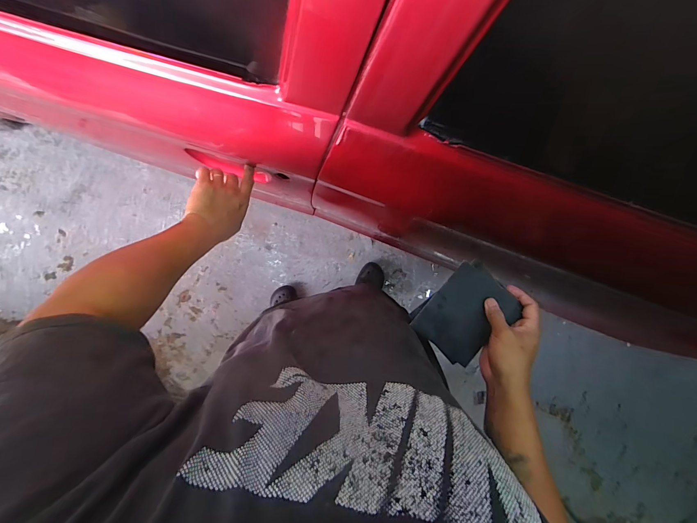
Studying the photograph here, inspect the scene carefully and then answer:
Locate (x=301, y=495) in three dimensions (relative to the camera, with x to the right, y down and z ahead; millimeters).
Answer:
(-28, 141, 193)

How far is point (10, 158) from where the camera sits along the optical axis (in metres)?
1.347

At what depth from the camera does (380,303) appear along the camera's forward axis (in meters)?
0.551

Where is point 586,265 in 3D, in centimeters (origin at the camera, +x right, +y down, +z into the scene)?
(74.3, 1.3, 99.8)

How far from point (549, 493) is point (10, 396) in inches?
21.85

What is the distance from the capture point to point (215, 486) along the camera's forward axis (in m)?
0.183

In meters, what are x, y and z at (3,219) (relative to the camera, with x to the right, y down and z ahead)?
(-1.463, -0.180, 1.357)

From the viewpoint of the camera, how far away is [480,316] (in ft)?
1.700

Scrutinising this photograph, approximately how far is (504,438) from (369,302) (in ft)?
0.883

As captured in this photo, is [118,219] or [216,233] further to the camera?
[118,219]

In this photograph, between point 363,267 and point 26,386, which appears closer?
point 26,386

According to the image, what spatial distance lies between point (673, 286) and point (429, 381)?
0.726 meters

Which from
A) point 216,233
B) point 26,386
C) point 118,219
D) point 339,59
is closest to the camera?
point 26,386

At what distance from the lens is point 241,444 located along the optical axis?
0.212m

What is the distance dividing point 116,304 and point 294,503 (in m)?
0.265

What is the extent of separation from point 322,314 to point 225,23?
1.525 m

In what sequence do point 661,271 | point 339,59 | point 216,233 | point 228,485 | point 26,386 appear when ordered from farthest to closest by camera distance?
1. point 661,271
2. point 216,233
3. point 339,59
4. point 26,386
5. point 228,485

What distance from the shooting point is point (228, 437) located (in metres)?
0.215

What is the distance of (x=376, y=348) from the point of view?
374 mm

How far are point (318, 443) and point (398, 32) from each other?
35.1 centimetres

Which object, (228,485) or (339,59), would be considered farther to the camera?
(339,59)

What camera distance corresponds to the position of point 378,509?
0.206 metres

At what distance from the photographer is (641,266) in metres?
0.788
